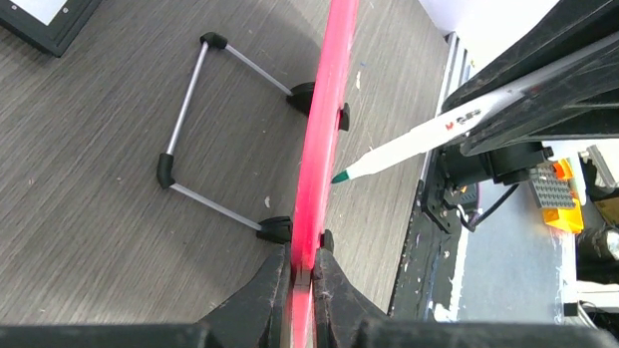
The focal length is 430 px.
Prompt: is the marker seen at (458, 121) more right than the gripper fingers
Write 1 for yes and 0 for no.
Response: 1

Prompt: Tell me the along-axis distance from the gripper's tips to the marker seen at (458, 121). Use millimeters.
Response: approximately 43 millimeters

